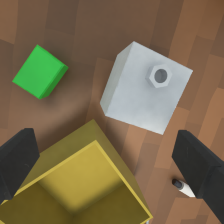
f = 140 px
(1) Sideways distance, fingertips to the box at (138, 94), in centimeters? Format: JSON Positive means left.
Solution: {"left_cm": -2.6}
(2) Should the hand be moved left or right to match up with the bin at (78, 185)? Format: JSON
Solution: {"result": "left"}
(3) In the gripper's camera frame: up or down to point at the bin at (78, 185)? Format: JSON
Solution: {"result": "down"}
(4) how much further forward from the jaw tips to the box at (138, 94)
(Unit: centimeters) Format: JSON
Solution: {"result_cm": 1.9}
